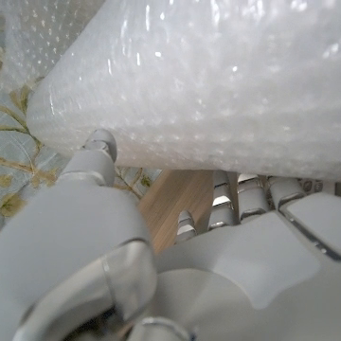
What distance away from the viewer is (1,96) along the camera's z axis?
36.3cm

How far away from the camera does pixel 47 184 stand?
37.1cm

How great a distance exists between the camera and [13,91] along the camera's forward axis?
0.374 meters

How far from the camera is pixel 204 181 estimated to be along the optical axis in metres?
0.290

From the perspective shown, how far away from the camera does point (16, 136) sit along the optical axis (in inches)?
14.21

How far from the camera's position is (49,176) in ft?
1.229

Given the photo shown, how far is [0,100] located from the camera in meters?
0.361

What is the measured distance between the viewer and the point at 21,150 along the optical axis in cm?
36.0

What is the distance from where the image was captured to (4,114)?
1.179 ft
